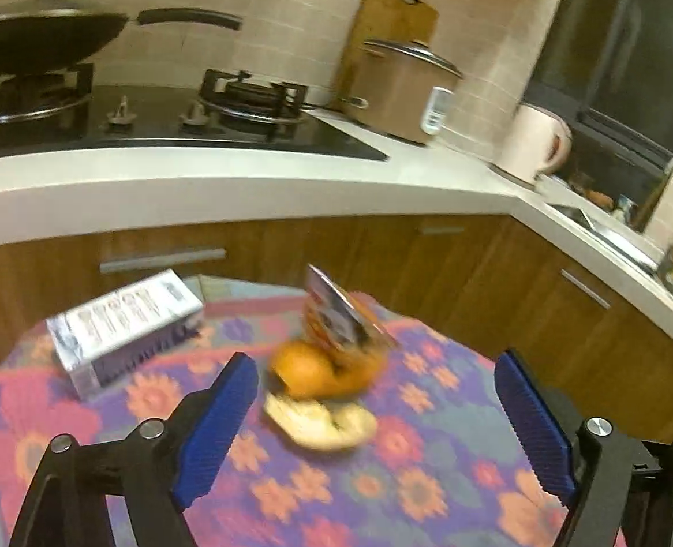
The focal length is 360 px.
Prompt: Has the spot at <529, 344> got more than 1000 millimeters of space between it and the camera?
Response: No.

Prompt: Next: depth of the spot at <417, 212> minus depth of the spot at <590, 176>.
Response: -515 millimeters.

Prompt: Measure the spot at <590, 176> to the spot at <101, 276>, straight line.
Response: 1470 millimeters.

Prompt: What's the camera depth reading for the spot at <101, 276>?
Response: 313 millimeters.

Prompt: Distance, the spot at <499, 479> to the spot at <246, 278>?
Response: 363 millimeters.

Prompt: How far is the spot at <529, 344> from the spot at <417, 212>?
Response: 500 millimeters.

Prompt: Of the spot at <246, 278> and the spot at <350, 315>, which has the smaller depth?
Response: The spot at <350, 315>.

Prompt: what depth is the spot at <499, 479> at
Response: 244 millimeters.

